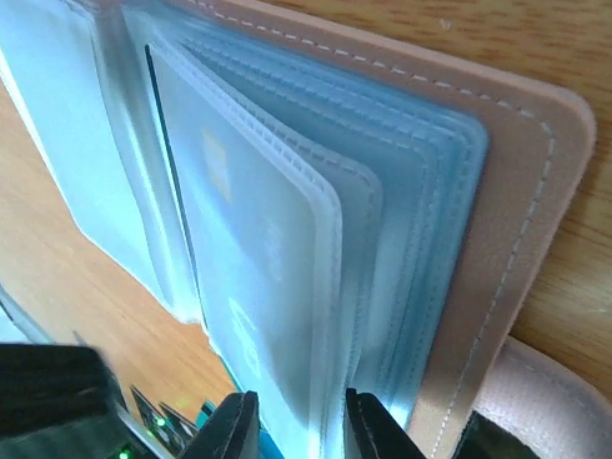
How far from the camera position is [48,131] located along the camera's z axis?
0.138 m

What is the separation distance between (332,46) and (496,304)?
0.140 ft

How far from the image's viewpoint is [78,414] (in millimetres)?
68

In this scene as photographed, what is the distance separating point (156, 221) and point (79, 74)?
0.036 m

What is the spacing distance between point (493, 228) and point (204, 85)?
0.148ft

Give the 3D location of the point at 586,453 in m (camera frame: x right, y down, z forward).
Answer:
(0.040, 0.032, 0.069)

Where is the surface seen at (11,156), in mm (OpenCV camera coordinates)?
(-134, -33, 220)

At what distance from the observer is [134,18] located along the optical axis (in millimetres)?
84

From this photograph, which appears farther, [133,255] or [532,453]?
[133,255]

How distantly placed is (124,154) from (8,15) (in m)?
0.043

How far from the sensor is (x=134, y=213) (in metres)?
0.126

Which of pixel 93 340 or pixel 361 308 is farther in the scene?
pixel 93 340

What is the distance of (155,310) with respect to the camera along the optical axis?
202 millimetres

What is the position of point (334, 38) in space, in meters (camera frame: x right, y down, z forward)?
(0.004, -0.026, 0.069)

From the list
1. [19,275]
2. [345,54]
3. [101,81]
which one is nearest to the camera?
[345,54]

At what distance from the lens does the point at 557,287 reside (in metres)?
0.069

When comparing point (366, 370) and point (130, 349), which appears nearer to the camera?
point (366, 370)

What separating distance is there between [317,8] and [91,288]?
0.748ft

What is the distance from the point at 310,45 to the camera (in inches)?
2.81

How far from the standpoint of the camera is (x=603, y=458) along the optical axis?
6.8 cm

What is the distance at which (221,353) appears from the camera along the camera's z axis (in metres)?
0.137

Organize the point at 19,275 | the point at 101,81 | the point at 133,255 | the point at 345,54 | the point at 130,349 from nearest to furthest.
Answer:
the point at 345,54 < the point at 101,81 < the point at 133,255 < the point at 130,349 < the point at 19,275
